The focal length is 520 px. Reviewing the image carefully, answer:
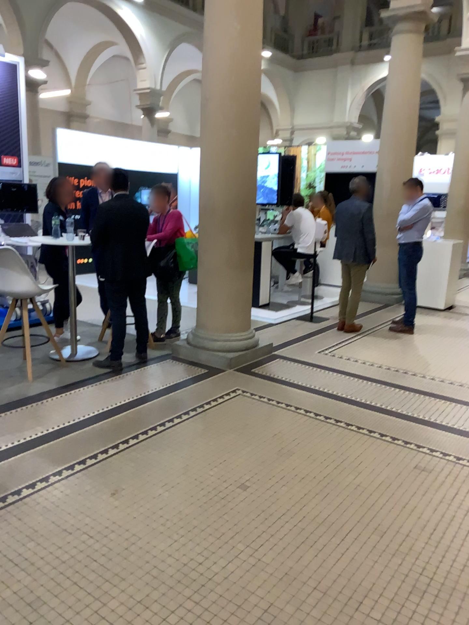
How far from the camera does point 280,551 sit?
226 centimetres

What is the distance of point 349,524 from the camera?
2.46 metres

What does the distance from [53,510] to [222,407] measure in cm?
152

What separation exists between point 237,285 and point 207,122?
4.78 feet

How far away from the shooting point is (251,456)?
3.07m

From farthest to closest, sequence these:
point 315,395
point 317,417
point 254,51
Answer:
point 254,51
point 315,395
point 317,417

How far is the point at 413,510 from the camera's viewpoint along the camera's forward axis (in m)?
2.60

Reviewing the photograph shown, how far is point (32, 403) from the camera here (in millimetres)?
3740

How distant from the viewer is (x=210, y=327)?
4.83 meters

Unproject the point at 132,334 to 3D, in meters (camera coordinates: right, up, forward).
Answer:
(-0.93, -0.21, 4.65)

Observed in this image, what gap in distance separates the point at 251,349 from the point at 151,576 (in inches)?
116

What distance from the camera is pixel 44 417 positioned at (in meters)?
3.49

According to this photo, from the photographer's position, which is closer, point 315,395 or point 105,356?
point 315,395

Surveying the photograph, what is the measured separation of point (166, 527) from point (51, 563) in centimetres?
51

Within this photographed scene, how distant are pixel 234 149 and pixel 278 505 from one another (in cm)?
303

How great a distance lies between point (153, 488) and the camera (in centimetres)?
269

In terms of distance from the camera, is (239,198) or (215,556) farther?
(239,198)

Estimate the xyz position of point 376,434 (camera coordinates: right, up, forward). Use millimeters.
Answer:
(935, -824, 3434)

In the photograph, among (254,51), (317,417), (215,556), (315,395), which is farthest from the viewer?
(254,51)

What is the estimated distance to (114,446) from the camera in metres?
3.11

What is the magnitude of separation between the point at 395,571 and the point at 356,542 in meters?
0.22

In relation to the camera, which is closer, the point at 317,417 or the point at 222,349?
the point at 317,417

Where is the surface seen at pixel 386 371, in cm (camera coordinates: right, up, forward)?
(137, -55, 469)
